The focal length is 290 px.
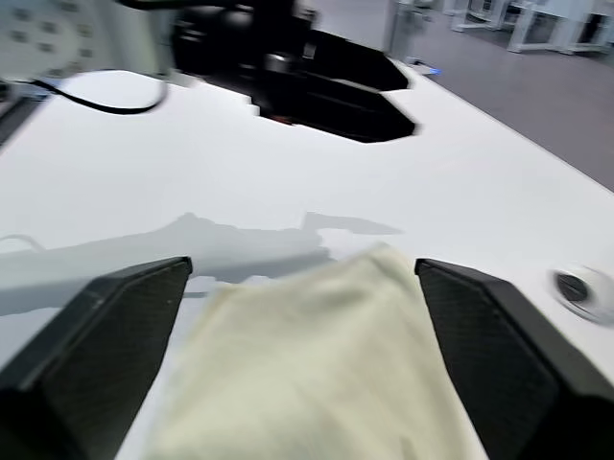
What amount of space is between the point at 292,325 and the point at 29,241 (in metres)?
0.279

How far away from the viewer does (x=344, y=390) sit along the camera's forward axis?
0.186 m

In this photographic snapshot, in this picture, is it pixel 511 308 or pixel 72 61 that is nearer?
pixel 511 308

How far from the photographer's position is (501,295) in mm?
65

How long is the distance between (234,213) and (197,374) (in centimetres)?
17.5

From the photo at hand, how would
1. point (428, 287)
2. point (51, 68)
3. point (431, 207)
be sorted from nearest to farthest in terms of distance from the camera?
point (428, 287) < point (51, 68) < point (431, 207)

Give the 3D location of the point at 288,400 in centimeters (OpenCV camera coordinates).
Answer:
(-1.2, 9.6, 18.2)

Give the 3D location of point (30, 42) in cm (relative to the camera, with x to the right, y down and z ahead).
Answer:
(-17.1, -12.6, 17.4)

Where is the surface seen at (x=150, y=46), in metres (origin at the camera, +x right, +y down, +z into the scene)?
(-0.106, -0.135, 0.196)

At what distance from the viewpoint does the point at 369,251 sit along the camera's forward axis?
0.908 feet

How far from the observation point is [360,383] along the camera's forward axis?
190 mm

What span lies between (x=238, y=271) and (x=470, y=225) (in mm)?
239

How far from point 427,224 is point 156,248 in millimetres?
273

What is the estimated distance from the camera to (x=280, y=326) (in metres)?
0.219

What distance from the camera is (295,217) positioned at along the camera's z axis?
0.316m

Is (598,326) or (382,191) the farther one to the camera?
(382,191)

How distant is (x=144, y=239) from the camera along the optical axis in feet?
0.949

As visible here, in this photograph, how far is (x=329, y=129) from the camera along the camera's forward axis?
203 mm

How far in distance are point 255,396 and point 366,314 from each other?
3.87 inches

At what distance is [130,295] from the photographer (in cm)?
6.8

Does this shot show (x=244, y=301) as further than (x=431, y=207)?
No

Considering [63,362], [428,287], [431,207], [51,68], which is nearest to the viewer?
[63,362]

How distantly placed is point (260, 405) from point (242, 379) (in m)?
0.021
